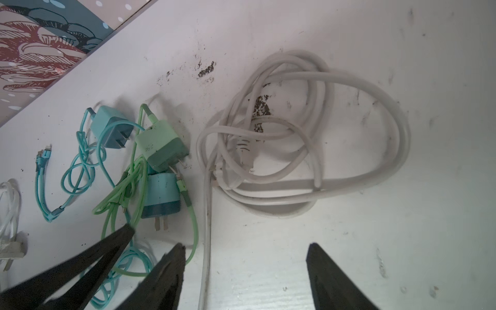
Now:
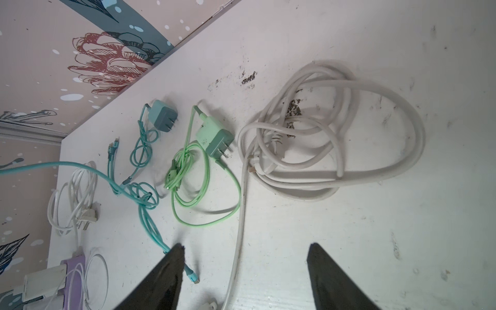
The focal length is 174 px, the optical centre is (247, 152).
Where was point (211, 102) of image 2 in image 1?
[162, 99]
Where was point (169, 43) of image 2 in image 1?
[106, 26]
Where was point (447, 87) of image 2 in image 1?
[428, 80]
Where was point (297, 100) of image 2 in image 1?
[265, 96]
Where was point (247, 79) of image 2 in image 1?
[204, 71]
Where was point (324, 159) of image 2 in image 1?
[298, 167]
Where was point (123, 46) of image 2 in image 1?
[39, 27]
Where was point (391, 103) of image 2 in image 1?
[370, 98]
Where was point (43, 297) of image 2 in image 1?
out of view
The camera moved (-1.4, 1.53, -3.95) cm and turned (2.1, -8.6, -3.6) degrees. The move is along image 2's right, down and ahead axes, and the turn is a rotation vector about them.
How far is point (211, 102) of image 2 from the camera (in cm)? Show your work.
Same point in image 1: (162, 99)
Lens distortion: small
Without the rotation = (162, 99) rotated by (-2.1, 8.6, 3.6) degrees = (196, 105)
Shift in x = 196 − 211 = -15 px
Pixels from centre = 196 − 247 = -51 px
Depth = (focal length × move right − pixels from centre × move ahead) ÷ shift = (174 × (-1.4) − (-51) × (-3.95)) ÷ (-15) = (-243.6 − 201.45) ÷ (-15) = -445.05 ÷ (-15) = 29.7 cm
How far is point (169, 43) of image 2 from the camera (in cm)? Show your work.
Same point in image 1: (106, 26)
Lens distortion: small, but non-square pixels can throw off triangulation
Estimated depth ≈ 40.0 cm
